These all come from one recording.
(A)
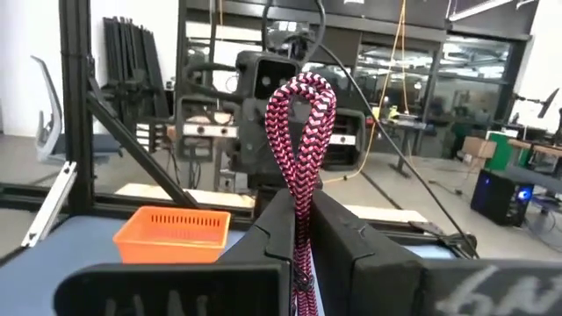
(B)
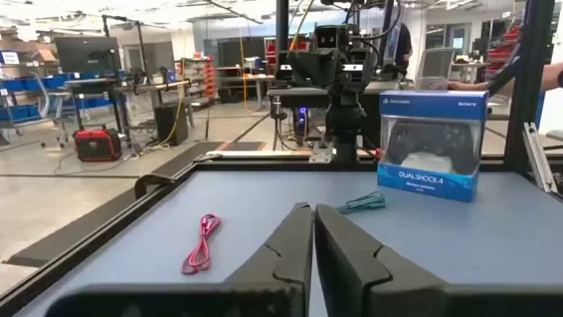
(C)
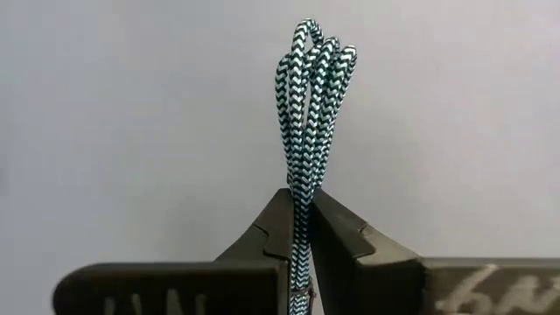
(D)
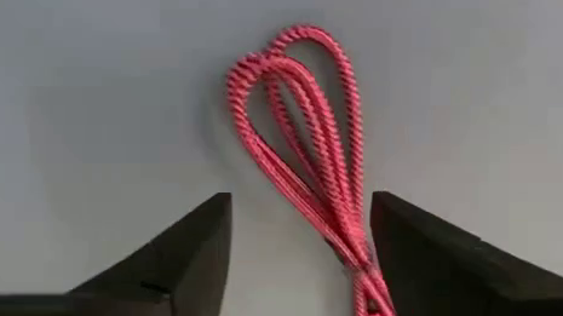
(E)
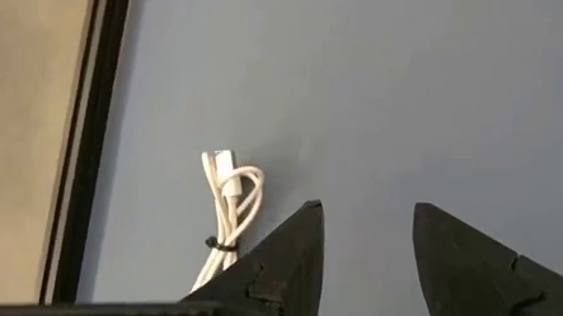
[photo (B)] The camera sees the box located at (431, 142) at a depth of 0.5 metres.
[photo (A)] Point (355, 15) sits 3.6 metres from the camera.
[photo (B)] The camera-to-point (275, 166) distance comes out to 0.7 metres.
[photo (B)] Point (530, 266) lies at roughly 0.4 metres from the camera.
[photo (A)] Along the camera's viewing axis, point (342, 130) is 0.3 metres out.
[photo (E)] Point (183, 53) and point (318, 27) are 0.1 metres apart.
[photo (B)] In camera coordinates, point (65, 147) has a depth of 3.6 metres.
